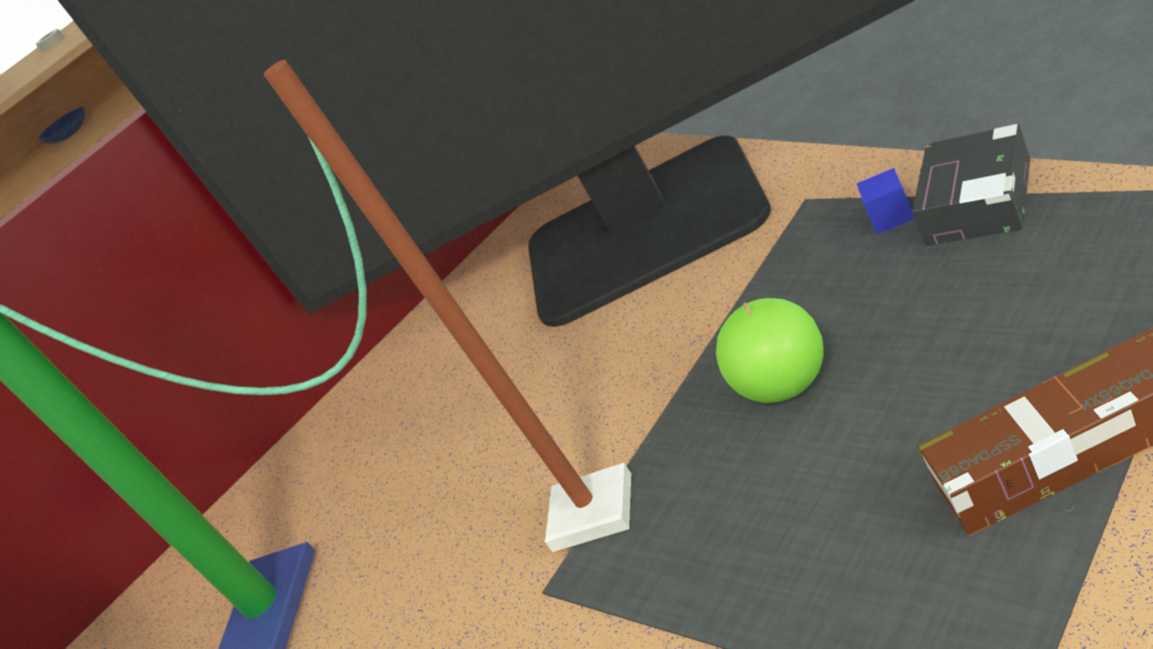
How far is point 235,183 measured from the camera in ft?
3.273

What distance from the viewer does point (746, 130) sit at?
2446 millimetres

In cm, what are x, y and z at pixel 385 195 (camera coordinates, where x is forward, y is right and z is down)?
(101.8, -16.3, -11.0)

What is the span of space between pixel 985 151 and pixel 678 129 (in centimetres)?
176.6

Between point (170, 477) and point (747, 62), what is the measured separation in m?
0.612

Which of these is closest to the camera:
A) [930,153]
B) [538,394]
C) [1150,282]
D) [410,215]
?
[1150,282]

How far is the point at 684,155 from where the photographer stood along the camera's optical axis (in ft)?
3.662

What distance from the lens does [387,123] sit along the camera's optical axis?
3.223ft

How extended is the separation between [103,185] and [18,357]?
0.257 meters

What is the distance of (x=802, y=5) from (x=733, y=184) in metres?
0.161

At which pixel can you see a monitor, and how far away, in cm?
(468, 123), 99.0 cm

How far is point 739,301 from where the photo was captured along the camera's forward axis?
918 millimetres

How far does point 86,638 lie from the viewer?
1008 millimetres

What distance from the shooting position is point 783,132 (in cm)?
236.9

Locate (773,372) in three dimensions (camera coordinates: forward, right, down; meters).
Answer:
(0.771, 0.128, 0.031)

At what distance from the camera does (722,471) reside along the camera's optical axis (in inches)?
30.99

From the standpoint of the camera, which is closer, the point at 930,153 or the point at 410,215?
the point at 930,153

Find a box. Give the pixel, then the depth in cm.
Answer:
[973,186], 83.0 cm

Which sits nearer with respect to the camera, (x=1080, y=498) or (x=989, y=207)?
(x=1080, y=498)
